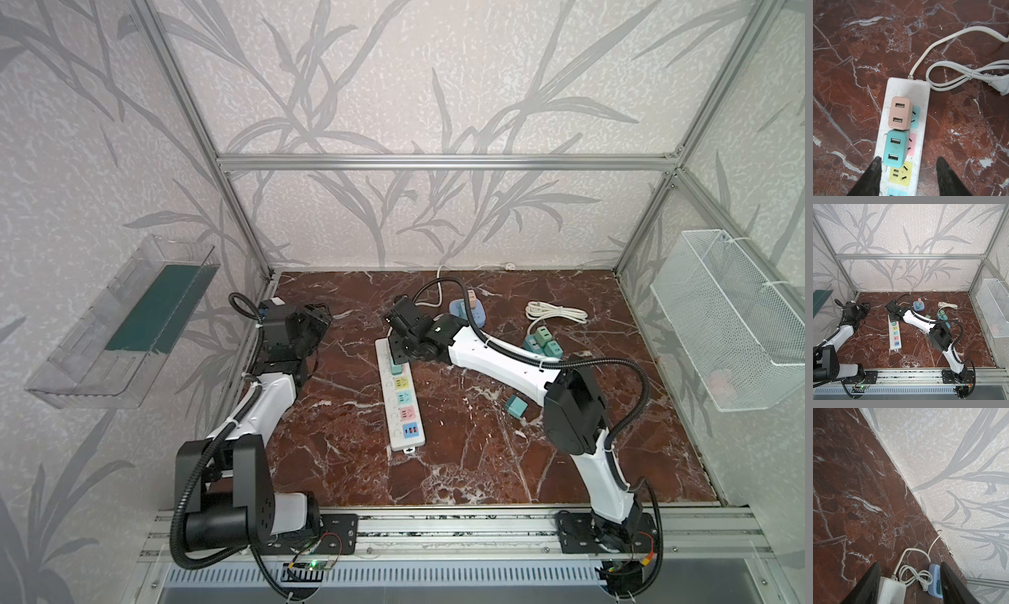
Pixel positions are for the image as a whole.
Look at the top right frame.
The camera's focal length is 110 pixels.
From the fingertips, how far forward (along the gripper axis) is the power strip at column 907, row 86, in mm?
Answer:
123mm from the fingertips.
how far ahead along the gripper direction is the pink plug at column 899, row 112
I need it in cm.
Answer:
The pink plug at column 899, row 112: 6.1cm.
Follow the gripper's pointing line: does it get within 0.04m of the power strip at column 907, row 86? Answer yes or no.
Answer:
yes
